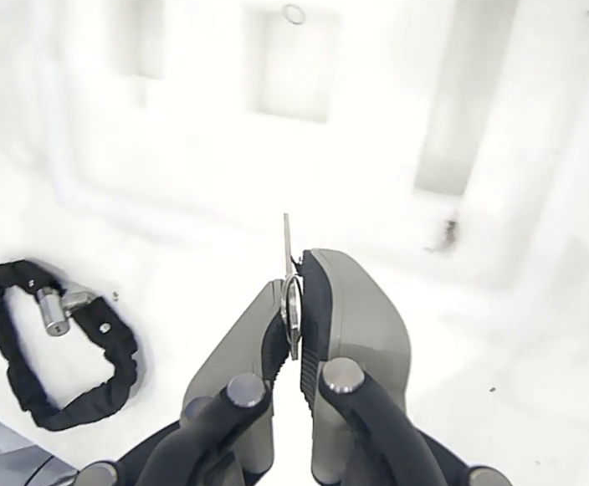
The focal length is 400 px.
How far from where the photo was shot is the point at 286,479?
0.34m

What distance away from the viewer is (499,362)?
0.23 m

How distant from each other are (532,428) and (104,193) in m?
0.32

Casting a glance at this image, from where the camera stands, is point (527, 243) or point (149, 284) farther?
point (149, 284)

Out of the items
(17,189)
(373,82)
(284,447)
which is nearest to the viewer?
(373,82)

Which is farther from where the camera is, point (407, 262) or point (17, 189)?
point (17, 189)

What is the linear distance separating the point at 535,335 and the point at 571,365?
1.08 inches

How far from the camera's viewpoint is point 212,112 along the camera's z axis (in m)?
0.22

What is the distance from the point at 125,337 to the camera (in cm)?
34.4

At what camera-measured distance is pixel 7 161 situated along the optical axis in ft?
1.16

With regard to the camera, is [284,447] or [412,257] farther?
[284,447]

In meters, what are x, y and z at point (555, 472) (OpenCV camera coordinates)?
(0.172, 0.150, 0.238)

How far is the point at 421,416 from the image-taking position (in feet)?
0.88

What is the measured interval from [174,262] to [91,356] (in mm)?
168

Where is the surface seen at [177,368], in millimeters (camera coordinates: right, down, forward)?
(-106, 111, 351)

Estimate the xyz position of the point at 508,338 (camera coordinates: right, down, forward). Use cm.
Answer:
(12.7, 5.6, 22.8)

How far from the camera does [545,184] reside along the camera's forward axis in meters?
0.17

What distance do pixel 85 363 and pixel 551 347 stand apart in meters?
0.41

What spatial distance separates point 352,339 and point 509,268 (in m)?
0.12

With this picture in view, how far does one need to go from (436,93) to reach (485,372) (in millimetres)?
170

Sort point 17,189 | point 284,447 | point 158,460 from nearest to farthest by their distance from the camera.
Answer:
point 158,460
point 284,447
point 17,189

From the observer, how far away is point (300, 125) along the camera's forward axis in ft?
0.68

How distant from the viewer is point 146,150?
245 mm
